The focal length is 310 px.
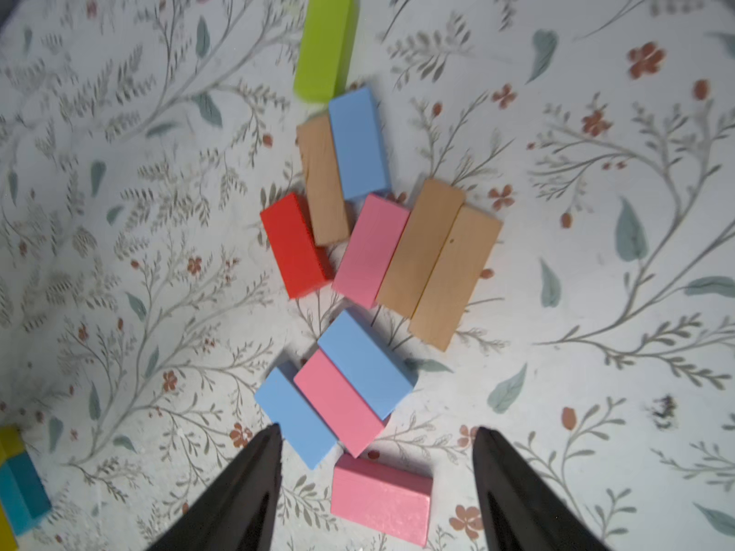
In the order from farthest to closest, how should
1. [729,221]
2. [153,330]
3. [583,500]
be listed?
[153,330] → [583,500] → [729,221]

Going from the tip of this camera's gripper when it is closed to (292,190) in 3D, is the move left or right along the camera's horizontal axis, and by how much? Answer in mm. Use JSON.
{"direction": "left", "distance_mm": 58}

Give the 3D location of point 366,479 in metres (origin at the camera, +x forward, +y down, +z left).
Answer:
(0.190, 0.115, 0.000)

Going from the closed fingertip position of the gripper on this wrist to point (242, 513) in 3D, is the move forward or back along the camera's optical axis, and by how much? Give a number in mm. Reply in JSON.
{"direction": "back", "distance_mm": 22}

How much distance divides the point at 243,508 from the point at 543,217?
0.178 meters

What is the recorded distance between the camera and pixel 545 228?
0.550 ft

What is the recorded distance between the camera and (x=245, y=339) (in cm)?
23.5

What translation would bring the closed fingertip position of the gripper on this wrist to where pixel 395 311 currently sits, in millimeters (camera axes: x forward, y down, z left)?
(87, -30, -12)

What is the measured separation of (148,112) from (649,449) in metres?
0.406

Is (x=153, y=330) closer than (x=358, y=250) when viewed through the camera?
No

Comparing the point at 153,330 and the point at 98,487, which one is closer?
the point at 153,330

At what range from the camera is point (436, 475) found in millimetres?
190

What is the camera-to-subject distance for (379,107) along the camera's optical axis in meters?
0.199

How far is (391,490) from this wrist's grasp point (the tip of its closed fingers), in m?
0.113

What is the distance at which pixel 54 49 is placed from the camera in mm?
305

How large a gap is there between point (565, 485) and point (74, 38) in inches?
20.03

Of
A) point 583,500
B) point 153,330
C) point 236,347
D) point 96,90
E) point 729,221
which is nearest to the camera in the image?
point 729,221

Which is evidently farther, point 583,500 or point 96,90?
point 96,90

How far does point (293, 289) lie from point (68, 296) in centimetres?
24.5

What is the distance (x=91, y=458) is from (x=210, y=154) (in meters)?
0.272

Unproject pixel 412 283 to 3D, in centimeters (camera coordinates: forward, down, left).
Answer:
(17.9, 0.4, -2.6)

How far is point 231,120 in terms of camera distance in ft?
0.782

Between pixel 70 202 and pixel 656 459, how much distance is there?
1.544 feet

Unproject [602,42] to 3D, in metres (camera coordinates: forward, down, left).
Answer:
(0.158, -0.117, -0.127)

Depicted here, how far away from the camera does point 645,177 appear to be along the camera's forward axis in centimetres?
15.2

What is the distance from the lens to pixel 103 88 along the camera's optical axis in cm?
28.3

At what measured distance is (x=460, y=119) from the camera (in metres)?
0.183
